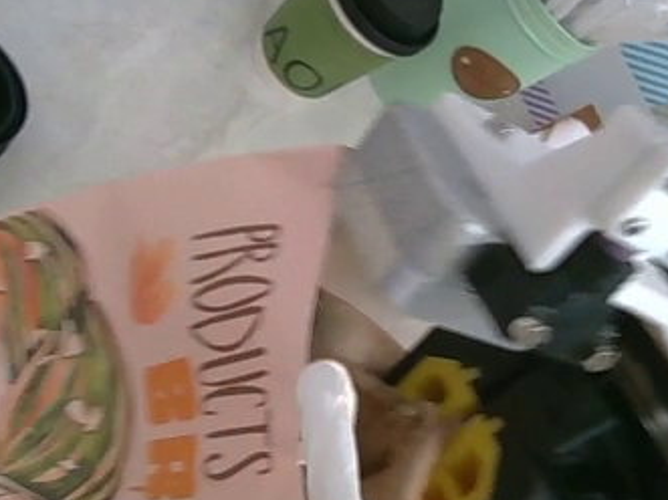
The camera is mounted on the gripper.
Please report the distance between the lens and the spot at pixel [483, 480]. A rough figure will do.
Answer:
Somewhere near 178 millimeters.
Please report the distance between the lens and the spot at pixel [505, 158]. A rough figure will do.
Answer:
Somewhere near 140 millimeters.
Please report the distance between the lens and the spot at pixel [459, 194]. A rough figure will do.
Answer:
Somewhere near 135 millimeters.
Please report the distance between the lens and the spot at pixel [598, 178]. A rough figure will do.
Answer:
Somewhere near 125 millimeters.
